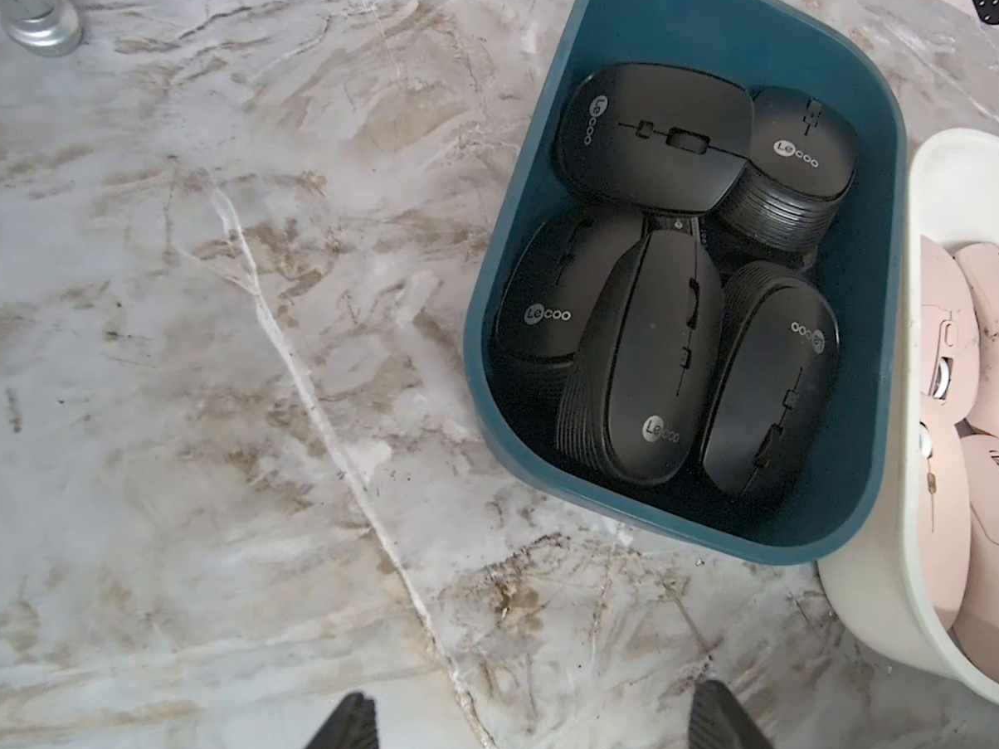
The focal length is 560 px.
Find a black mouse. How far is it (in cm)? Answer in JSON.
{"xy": [779, 324], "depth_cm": 22.2}
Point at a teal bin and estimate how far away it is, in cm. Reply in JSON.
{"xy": [658, 10], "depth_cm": 27.0}
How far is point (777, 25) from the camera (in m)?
0.269
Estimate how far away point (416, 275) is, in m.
0.262
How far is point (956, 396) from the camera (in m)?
0.276
